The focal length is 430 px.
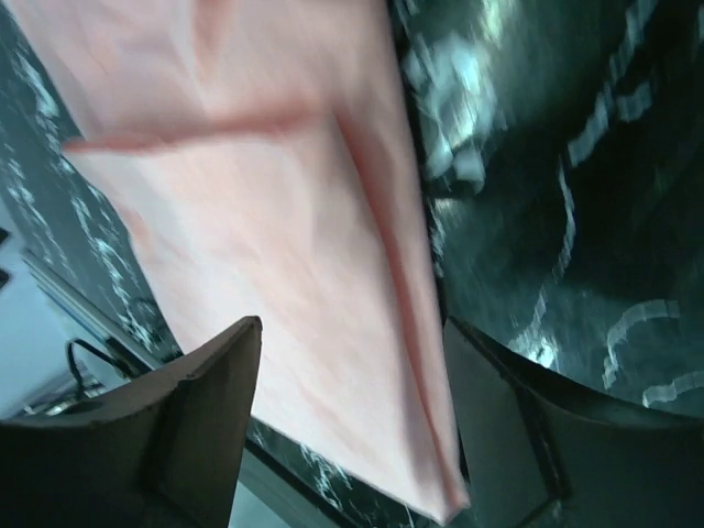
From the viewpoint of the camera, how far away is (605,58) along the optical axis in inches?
3.96

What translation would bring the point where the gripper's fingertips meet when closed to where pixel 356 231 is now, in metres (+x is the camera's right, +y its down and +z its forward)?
(0.002, -0.033, 0.010)

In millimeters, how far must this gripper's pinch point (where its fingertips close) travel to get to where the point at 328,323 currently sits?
47

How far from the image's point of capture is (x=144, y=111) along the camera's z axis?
20.6 cm

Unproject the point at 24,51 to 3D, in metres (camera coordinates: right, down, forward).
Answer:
(-0.213, -0.140, 0.275)

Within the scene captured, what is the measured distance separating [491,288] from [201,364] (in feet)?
0.34

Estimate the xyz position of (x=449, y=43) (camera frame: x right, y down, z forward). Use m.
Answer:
(0.026, -0.063, 0.120)

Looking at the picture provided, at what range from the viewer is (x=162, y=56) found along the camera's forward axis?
0.584ft

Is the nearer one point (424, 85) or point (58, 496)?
point (58, 496)

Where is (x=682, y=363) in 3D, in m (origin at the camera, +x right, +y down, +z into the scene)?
(0.098, 0.029, 0.129)

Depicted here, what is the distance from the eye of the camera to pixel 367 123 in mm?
138

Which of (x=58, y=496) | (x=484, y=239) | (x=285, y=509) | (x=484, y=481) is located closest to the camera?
(x=58, y=496)

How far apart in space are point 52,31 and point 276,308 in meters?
0.19

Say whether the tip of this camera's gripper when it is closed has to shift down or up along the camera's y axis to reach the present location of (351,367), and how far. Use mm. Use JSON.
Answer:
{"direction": "down", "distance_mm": 27}

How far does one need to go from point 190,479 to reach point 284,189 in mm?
111

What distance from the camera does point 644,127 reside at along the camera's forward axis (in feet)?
0.34

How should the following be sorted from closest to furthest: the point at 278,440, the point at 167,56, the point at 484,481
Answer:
the point at 484,481
the point at 167,56
the point at 278,440

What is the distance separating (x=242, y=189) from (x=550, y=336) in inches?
5.27

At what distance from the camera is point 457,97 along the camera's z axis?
126 mm

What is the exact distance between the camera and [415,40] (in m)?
0.12

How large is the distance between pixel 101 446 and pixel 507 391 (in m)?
0.07

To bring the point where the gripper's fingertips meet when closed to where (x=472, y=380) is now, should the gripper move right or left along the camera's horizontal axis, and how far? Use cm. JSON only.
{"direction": "right", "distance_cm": 3.2}

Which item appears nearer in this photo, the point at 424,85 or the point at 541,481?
the point at 541,481

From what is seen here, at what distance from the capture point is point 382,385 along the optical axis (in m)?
0.19

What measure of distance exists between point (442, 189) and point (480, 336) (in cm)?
5.3

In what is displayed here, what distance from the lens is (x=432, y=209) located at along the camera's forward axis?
153 millimetres

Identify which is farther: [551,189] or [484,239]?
[484,239]
